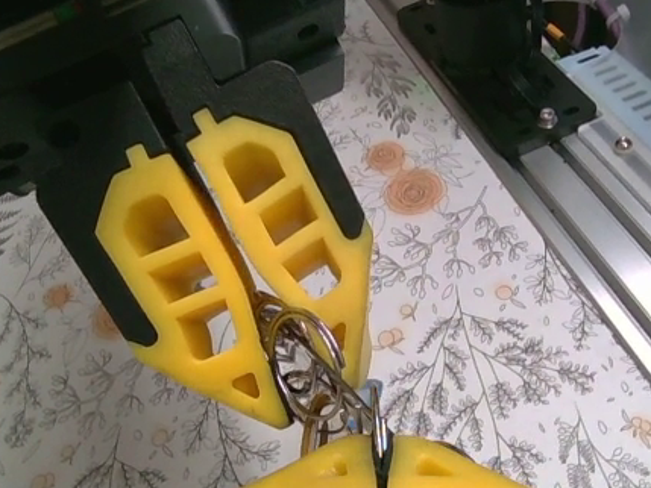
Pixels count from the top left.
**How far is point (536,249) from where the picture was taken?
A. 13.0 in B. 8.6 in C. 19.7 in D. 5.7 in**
A

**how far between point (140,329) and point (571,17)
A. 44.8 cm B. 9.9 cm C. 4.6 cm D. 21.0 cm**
A

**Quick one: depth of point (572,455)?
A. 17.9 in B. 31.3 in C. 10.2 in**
C

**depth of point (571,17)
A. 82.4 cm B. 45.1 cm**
B

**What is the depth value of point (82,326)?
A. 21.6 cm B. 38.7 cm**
B

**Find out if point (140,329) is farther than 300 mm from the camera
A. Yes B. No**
B

